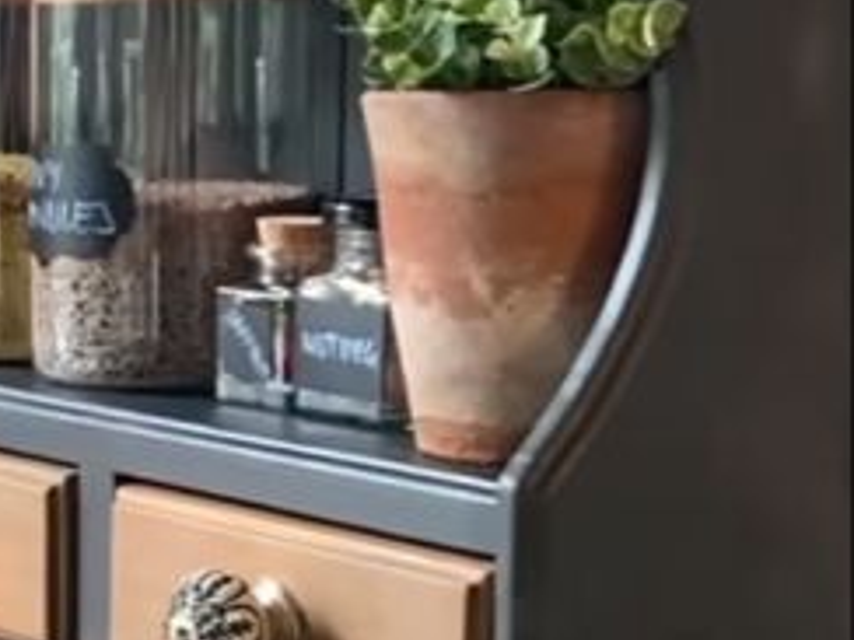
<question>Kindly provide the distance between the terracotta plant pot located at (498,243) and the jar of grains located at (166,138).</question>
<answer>0.8 ft</answer>
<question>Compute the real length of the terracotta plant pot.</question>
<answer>0.3 ft</answer>
